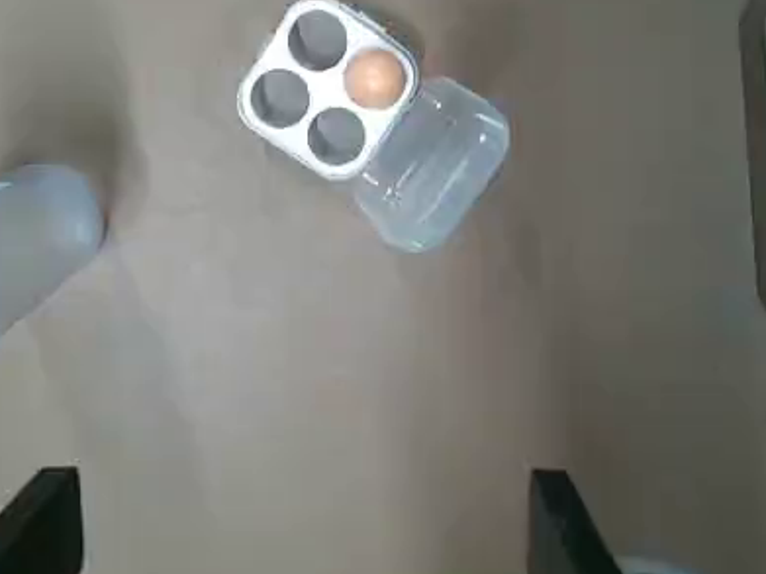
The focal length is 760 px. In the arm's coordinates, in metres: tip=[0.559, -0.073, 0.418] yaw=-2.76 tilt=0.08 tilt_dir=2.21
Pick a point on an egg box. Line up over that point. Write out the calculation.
Egg box: at (326, 91)
Where the gripper would land: (337, 189)
Offset right in the picture ≈ -0.007 m
Offset up in the picture ≈ 0.073 m
Picture right, in the arm's axes = (cos(yaw), sin(yaw)) = (cos(-2.76), sin(-2.76)) = (-0.928, -0.372)
Picture up, in the arm's axes = (-sin(yaw), cos(yaw)) = (0.372, -0.928)
Move = offset right × picture right + offset up × picture up = -0.007 × (-0.928, -0.372) + 0.073 × (0.372, -0.928) = (0.034, -0.065) m
Target = tip + move = (0.559, -0.073) + (0.034, -0.065) = (0.593, -0.138) m
Distance to move = √(0.034² + (-0.065)²) = 0.073 m
Lined up to begin with (within 0.02 m)? 0.073 ≥ 0.02, so no
